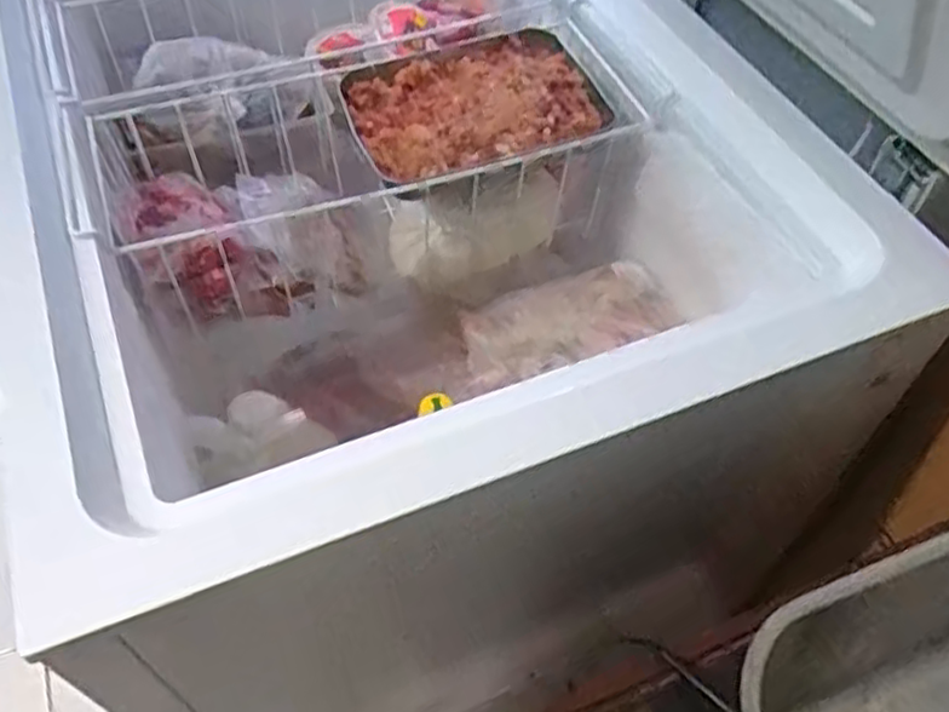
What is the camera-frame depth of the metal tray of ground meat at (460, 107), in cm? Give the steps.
Opposite edges: (354, 135), (588, 76)
Physical span across the line of sight ≈ 25.3 cm
Apparent span = sqrt((588 - 354)^2 + (135 - 76)^2) = 241 px
Focal length ≈ 820 px
Depth = focal length * physical span / apparent span = 820 * 25.3 / 241 = 86.1 cm
